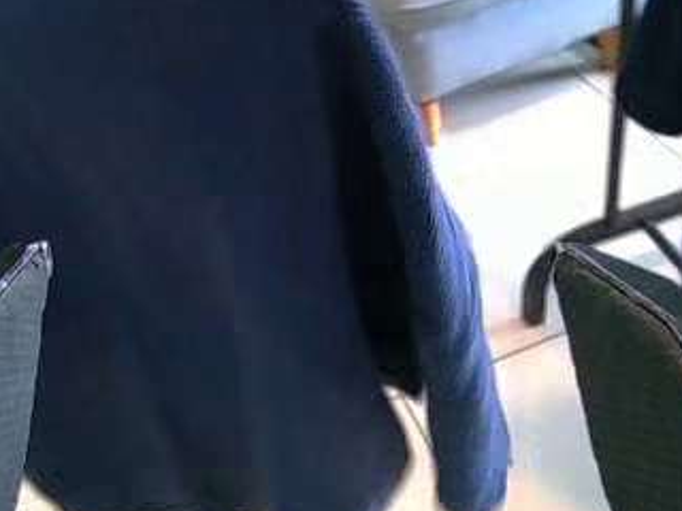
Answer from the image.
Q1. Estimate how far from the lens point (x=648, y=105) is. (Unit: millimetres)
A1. 607 mm

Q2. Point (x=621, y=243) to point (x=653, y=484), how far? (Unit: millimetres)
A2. 1144 mm

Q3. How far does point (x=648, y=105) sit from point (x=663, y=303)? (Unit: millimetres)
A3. 554 mm

